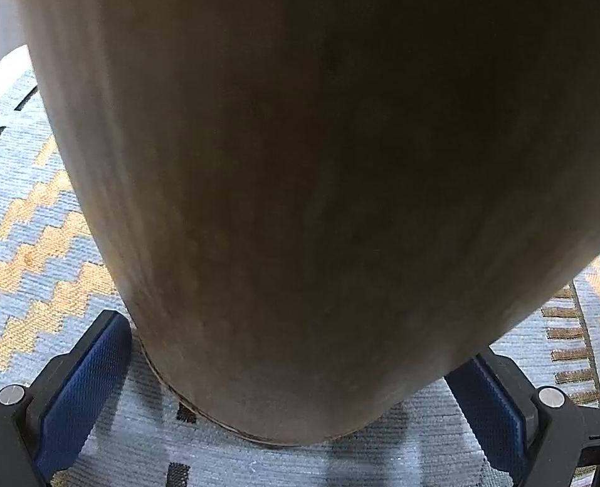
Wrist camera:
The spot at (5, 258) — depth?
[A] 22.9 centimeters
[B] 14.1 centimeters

B

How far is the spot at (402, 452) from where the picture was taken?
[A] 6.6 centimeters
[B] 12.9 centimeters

B

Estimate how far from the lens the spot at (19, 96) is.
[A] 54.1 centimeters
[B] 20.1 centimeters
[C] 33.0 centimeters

B

